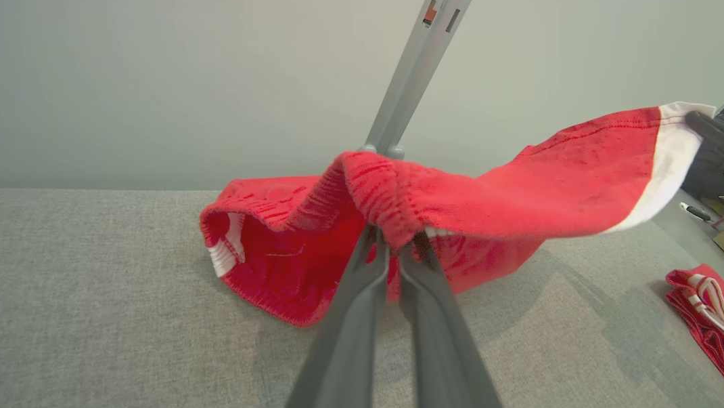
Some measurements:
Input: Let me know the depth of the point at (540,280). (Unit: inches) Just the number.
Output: 12.1
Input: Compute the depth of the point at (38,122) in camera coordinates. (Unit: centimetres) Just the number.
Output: 42.8
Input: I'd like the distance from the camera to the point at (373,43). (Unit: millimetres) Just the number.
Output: 492
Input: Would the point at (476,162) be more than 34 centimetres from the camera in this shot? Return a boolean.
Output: true
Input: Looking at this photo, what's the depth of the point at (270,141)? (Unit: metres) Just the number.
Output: 0.566
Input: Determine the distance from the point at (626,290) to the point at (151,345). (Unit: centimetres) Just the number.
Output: 44.2
